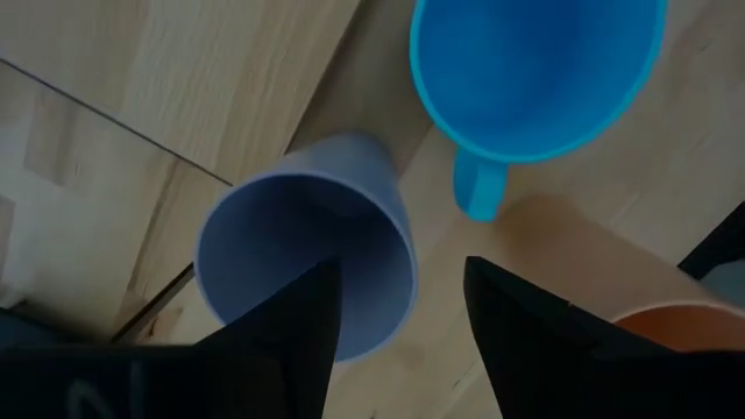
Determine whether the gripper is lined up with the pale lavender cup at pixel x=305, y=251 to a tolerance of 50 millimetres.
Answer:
Nope
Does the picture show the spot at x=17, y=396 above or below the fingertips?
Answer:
Below
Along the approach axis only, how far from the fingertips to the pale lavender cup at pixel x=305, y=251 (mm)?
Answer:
93
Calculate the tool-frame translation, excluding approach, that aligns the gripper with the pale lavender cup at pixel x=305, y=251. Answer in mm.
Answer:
49 to the left; 37 down
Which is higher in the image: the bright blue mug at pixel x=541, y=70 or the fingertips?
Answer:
The bright blue mug at pixel x=541, y=70
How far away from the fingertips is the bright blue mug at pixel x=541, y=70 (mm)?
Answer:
164
